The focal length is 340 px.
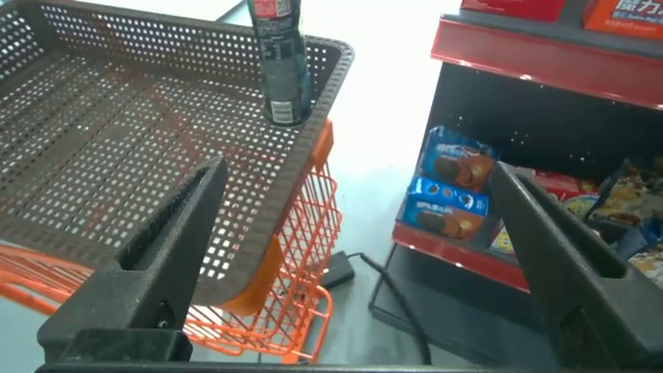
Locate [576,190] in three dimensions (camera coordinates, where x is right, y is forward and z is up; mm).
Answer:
(343, 470, 1)

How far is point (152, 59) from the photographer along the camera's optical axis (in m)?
0.41

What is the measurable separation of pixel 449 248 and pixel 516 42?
324 mm

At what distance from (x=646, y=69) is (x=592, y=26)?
53 millimetres

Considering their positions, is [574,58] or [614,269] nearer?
[614,269]

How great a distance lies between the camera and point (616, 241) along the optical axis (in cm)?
47.2

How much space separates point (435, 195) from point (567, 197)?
7.51 inches

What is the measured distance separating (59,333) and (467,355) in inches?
28.86

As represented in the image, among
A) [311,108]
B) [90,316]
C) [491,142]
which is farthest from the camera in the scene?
[491,142]

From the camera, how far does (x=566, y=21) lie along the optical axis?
28.1 cm

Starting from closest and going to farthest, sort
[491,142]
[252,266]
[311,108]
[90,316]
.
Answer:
[90,316], [252,266], [311,108], [491,142]

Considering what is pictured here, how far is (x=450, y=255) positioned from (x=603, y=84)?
31.9 centimetres

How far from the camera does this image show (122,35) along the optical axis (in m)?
0.40

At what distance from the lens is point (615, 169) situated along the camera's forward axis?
45.9 centimetres

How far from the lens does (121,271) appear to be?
0.259 feet

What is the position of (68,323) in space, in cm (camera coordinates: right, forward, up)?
(-5.4, 6.8, -2.7)

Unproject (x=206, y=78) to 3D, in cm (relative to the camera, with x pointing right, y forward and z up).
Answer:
(-15.0, 40.6, 13.6)

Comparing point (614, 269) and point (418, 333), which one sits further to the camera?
point (418, 333)

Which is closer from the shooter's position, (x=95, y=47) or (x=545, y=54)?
(x=545, y=54)

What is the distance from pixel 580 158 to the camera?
48.1 centimetres

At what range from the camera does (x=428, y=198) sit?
1.588 ft

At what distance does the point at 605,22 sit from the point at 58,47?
59.7 cm

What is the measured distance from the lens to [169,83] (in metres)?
0.41
